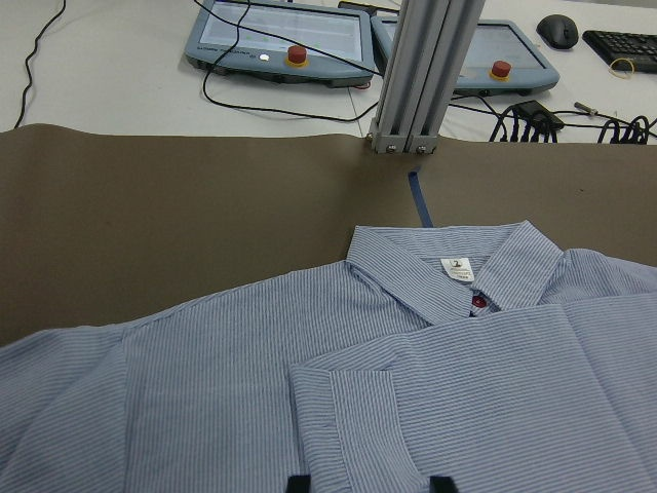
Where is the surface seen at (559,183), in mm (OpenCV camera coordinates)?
(243, -65, 502)

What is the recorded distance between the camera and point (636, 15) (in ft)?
3.713

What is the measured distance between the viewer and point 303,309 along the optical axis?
0.356 metres

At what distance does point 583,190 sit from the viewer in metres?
0.499

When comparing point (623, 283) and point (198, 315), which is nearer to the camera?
point (198, 315)

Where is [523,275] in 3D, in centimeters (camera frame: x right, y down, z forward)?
(16.5, 2.6, 40.6)

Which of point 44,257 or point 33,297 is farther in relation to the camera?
point 44,257

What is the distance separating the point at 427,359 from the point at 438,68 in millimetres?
255

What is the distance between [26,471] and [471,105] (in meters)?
0.743

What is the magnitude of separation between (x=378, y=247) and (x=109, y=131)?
0.423m

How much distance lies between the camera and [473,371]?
1.117 ft

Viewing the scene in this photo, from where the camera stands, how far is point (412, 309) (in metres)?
0.368

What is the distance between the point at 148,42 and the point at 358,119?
376 mm

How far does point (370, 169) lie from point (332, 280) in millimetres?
146

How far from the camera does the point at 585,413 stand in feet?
1.088

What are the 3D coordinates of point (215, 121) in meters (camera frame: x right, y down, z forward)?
(-0.160, -0.172, 0.663)

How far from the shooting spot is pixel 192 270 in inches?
14.57

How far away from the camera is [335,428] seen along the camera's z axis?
11.92 inches

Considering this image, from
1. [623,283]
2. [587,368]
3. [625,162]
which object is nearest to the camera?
[587,368]

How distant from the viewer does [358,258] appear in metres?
0.388

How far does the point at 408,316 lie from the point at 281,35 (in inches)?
23.39

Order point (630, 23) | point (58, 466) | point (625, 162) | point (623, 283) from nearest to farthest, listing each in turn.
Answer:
point (58, 466), point (623, 283), point (625, 162), point (630, 23)

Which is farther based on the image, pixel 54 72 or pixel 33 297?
pixel 54 72
